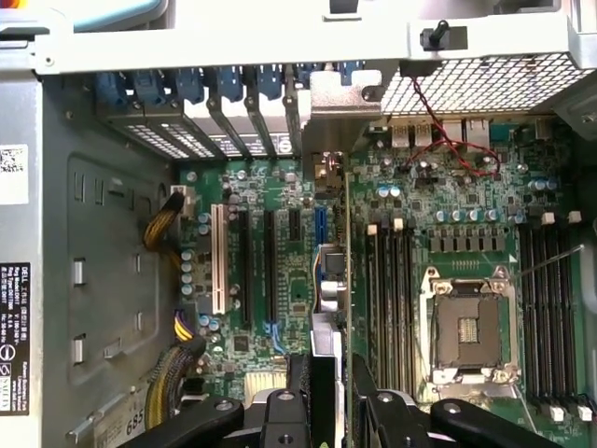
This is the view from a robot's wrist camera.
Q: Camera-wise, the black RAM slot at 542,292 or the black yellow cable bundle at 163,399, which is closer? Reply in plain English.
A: the black yellow cable bundle
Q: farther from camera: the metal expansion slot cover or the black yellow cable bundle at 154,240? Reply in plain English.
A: The metal expansion slot cover, I'd say.
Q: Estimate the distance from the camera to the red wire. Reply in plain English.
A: I'd say 25.2 centimeters.
